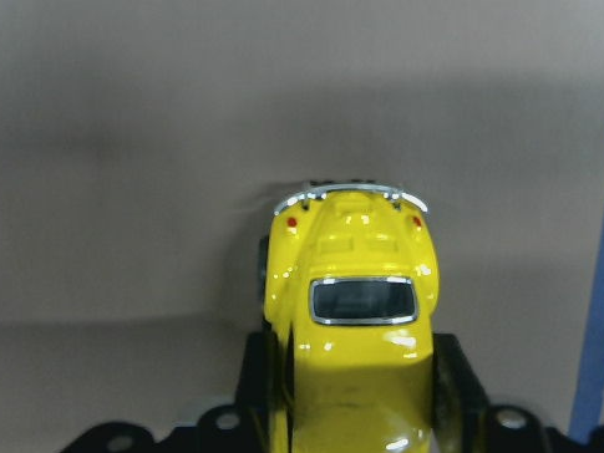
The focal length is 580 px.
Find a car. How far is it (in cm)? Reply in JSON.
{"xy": [350, 284], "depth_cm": 14.4}
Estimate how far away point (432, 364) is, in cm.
14.3
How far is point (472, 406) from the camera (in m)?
0.119
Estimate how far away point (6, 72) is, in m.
0.156
